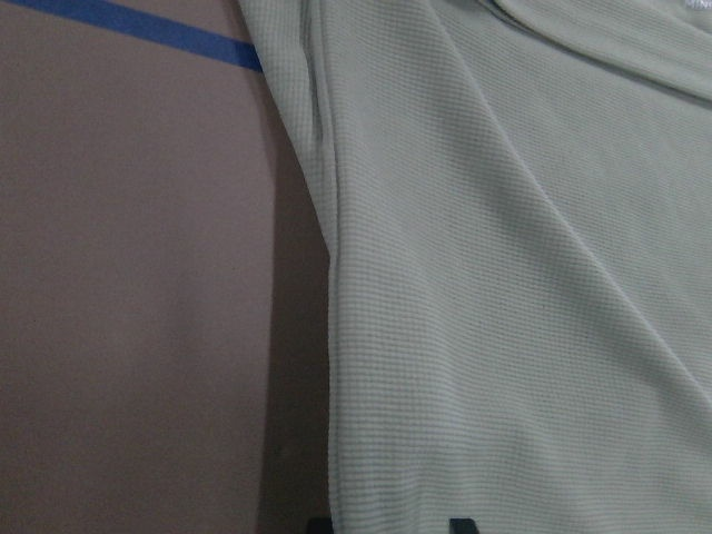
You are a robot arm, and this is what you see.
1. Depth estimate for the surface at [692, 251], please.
26.8 centimetres
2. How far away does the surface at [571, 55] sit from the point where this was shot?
25.4 centimetres
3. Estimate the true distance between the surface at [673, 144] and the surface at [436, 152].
16.0 centimetres
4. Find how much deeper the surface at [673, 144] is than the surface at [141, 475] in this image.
13.5 centimetres
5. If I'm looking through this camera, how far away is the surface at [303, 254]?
17.8 centimetres
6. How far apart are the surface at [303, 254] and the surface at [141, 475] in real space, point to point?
8.3 centimetres
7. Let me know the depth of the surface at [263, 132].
18.1 centimetres
